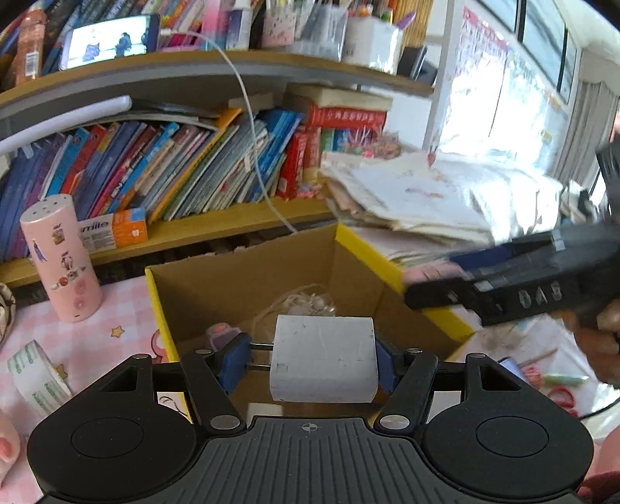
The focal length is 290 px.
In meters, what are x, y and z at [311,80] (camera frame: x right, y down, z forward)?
(0.001, -0.404, 0.531)

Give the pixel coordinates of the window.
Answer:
(503, 116)

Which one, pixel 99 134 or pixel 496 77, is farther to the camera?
pixel 496 77

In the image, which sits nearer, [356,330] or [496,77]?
[356,330]

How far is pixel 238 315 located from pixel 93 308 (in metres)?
0.221

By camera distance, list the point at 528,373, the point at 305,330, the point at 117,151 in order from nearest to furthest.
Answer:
the point at 305,330 → the point at 528,373 → the point at 117,151

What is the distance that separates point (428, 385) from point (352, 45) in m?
0.501

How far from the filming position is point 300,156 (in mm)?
532

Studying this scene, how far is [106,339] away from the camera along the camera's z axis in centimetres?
30.0

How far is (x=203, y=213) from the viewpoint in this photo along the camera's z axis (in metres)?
0.505

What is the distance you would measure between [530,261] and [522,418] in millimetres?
94

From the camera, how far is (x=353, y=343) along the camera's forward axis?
0.130 m

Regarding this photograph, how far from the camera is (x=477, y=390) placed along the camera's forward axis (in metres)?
0.066

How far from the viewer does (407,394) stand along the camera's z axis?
7.2 centimetres

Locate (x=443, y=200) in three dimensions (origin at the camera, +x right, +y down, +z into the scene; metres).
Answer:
(0.264, -0.136, 0.526)

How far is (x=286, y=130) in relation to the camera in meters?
0.501

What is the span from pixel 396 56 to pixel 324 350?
540 mm

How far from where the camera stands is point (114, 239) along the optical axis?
1.245 feet
